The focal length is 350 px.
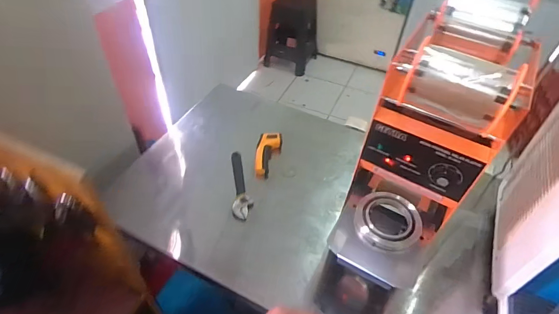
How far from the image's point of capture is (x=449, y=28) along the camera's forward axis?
669 mm

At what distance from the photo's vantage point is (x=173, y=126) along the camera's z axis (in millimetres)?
2045

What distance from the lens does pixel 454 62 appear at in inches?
20.61

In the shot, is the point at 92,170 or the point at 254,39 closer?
the point at 92,170

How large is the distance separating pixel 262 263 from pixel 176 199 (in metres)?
1.05

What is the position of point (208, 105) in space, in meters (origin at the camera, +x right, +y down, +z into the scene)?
(-0.254, -0.183, 1.216)

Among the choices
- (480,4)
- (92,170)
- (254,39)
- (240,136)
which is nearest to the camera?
(480,4)

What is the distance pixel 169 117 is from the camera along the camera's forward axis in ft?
6.49

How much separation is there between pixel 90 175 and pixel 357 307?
875mm

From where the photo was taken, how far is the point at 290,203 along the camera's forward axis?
0.98 meters

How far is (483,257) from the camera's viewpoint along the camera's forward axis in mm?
903

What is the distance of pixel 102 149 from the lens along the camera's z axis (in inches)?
42.00

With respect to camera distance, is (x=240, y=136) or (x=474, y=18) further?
(x=240, y=136)

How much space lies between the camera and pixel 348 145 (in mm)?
1117

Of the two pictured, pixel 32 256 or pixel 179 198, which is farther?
pixel 179 198

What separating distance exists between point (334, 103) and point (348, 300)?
1.89 metres

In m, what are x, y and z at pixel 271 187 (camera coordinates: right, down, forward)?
(-0.025, 0.088, 1.000)

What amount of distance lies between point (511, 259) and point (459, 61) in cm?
46.4

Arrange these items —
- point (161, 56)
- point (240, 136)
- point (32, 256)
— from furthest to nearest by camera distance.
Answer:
point (161, 56), point (240, 136), point (32, 256)

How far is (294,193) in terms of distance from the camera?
3.305 ft

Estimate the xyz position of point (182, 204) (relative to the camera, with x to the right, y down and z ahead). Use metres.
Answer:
(-0.519, 0.254, 1.835)

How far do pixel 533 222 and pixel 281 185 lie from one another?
58.5 cm

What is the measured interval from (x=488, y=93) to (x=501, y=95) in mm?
16
